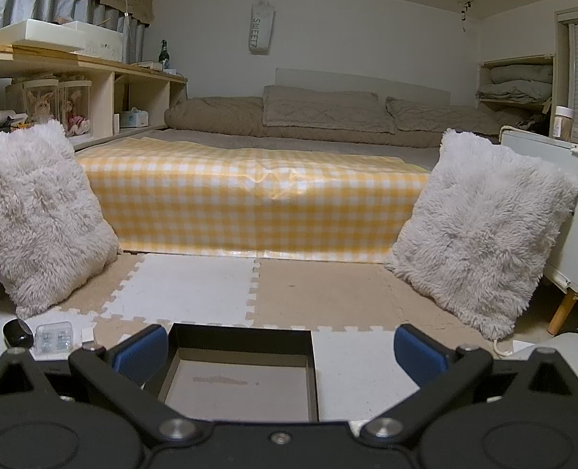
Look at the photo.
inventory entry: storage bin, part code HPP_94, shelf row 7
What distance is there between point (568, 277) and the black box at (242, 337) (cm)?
~61.7 centimeters
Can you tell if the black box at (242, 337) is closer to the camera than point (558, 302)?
yes
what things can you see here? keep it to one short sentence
a bed with pillows and a checkered cloth, two fluffy cushions, shelves, foam floor mats, an open dark-rimmed box and a black gripper with blue pads.
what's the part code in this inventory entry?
the part code is HPP_94.
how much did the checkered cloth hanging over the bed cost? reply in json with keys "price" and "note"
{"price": null, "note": "can't tell the price from a photo"}
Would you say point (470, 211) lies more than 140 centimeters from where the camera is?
no
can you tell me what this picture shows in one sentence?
a robot gripper's view of a bedroom, with an open box on a foam mat floor in front of a bed flanked by two shaggy cushions.
